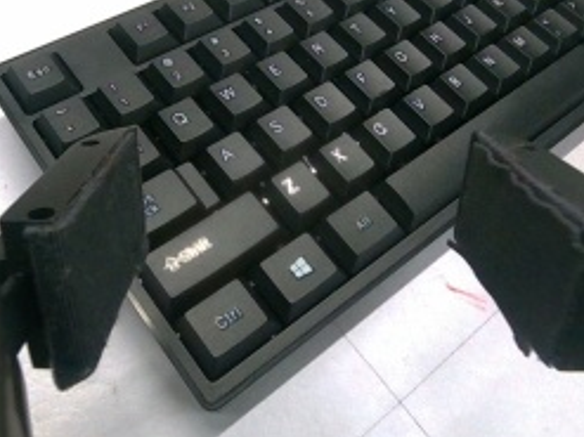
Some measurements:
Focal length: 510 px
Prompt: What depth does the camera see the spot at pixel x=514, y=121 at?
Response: 7.0 inches

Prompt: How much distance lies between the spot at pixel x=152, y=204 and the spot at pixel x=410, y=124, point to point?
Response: 3.5 inches

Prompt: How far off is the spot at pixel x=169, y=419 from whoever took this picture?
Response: 5.2 inches

